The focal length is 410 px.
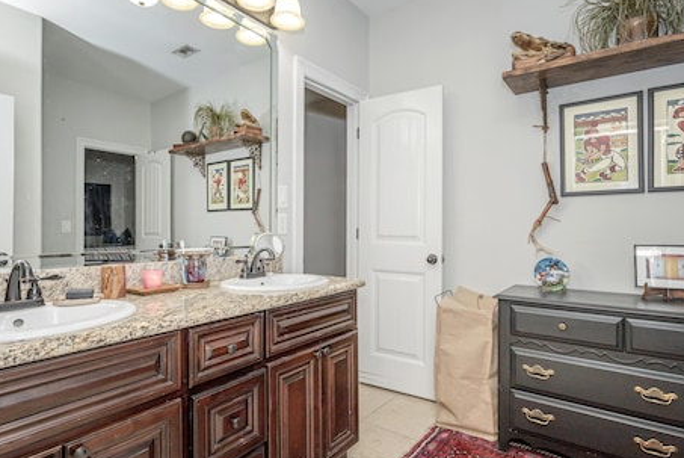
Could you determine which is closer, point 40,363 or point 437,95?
point 40,363

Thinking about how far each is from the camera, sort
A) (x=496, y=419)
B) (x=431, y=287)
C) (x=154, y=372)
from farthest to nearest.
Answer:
(x=431, y=287)
(x=496, y=419)
(x=154, y=372)

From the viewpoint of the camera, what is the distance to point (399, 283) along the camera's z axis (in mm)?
2870

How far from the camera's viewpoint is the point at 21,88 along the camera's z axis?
1.38m

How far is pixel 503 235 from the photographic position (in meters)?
2.61

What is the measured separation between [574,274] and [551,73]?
1.11m

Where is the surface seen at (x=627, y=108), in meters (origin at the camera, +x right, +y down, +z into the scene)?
(1.52, -0.64, 2.26)

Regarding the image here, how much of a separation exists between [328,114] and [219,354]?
3157 millimetres

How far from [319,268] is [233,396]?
2615 mm

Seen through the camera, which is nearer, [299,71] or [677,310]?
[677,310]

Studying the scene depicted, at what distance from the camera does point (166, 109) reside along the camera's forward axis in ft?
5.95

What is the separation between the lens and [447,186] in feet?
9.29

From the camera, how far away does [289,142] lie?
2.43 m

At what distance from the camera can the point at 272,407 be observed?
1.48 metres

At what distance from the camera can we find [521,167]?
101 inches

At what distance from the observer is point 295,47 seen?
2.47m

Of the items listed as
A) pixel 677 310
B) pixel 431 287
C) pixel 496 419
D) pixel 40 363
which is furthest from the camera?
pixel 431 287

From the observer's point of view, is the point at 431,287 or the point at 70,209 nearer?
the point at 70,209

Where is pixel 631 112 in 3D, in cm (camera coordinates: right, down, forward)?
(153, -61, 224)

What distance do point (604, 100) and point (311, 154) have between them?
2.36 m

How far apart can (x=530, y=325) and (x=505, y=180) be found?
984 millimetres

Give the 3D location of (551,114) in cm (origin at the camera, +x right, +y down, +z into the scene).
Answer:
(123, -66, 247)

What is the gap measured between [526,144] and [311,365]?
1.86 metres
